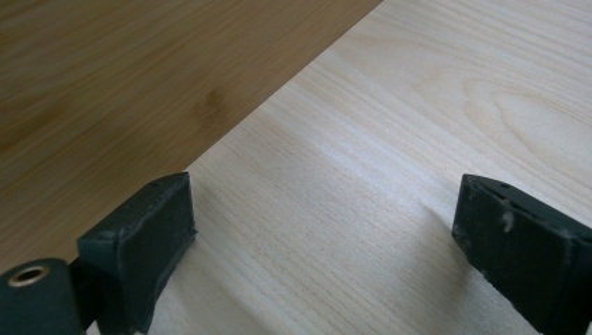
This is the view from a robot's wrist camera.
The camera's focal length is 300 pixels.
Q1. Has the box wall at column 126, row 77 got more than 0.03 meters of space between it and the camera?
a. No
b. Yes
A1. b. Yes

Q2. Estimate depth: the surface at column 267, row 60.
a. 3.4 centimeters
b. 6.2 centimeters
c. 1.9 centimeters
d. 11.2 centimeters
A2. d. 11.2 centimeters

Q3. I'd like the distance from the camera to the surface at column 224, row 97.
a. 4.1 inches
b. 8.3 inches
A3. a. 4.1 inches

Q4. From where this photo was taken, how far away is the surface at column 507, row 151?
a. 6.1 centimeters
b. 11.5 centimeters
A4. b. 11.5 centimeters

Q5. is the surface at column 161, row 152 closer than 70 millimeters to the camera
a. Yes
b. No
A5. b. No

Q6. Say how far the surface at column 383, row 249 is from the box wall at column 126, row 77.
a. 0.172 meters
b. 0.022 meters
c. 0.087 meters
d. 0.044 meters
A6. c. 0.087 meters

